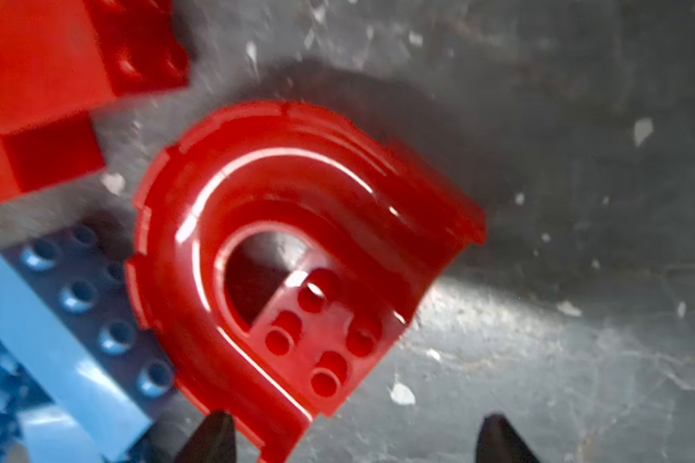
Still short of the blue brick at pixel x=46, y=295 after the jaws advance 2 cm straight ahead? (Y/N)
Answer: Y
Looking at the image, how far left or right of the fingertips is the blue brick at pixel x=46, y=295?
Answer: It's 9.2 cm left.
